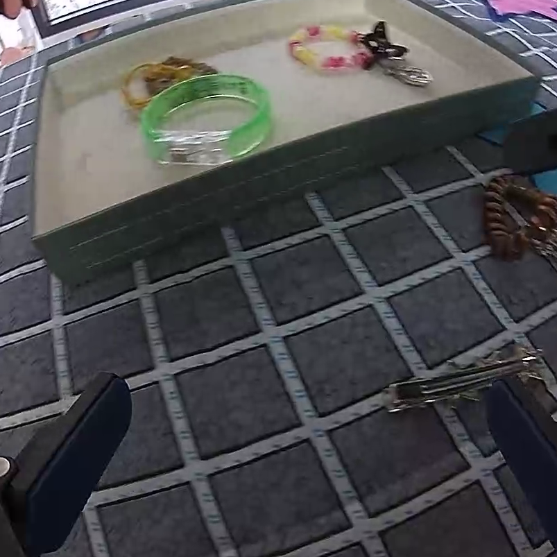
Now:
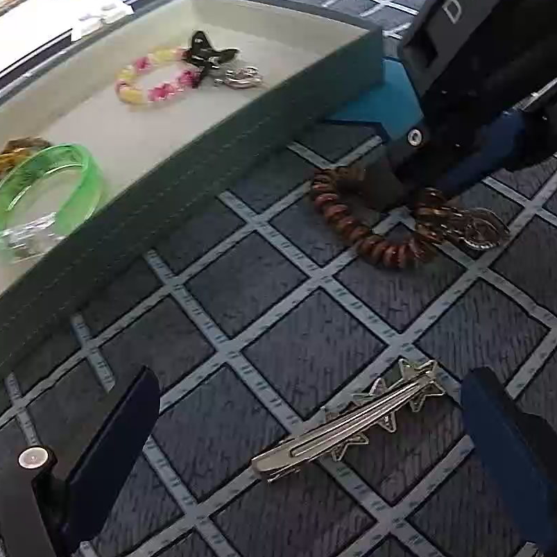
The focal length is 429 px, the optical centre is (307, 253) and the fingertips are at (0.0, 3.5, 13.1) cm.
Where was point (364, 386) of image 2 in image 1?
[483, 354]
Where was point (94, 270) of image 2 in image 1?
[256, 194]
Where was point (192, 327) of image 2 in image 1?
[344, 267]
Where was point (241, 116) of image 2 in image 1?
[413, 109]
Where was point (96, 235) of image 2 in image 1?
[265, 166]
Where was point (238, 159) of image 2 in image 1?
[403, 144]
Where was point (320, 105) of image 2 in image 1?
[478, 122]
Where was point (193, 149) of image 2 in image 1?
[368, 123]
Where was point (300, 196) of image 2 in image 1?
[453, 191]
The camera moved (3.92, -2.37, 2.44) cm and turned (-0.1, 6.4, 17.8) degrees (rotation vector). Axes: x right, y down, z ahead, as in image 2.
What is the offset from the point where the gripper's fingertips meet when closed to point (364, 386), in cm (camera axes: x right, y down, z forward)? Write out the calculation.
Same point in image 1: (483, 354)
Lens distortion: too large to triangulate
Depth ≈ 13.1 cm
Right of the camera ≈ 1.8 cm
Down from the camera ≈ 4.2 cm
Offset = (right, down, depth) − fingertips = (1.8, 4.2, 13.1) − (0.0, 3.5, 13.1) = (1.8, 0.7, 0.0) cm
Would closing now pinch that exact spot? yes
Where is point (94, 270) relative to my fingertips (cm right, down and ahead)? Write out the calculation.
Same point in image 1: (256, 194)
Lens distortion: too large to triangulate
Depth ≈ 15.8 cm
Right of the camera ≈ -8.6 cm
Down from the camera ≈ 0.7 cm
Offset = (right, down, depth) − fingertips = (-8.6, 0.7, 15.8) − (0.0, 3.5, 13.1) = (-8.6, -2.8, 2.7) cm
Would closing now pinch that exact spot? no
